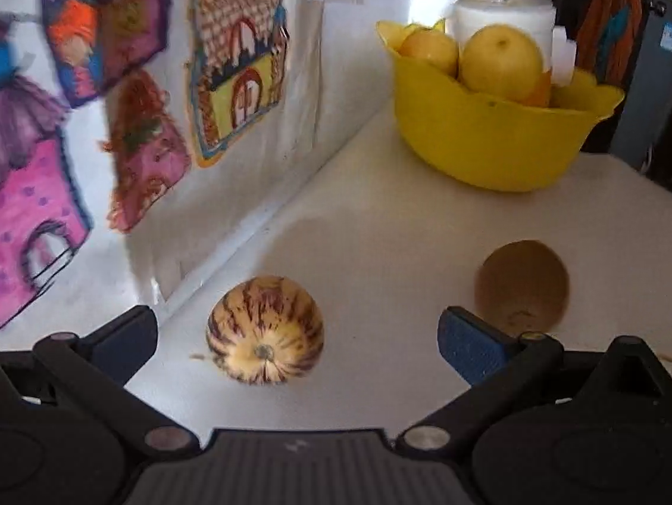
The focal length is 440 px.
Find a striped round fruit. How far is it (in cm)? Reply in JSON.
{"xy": [265, 329], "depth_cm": 18.0}
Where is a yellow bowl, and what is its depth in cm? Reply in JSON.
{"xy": [490, 143], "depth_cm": 29.3}
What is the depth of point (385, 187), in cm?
33.6
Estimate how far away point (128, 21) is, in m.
0.14
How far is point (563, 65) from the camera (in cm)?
33.4
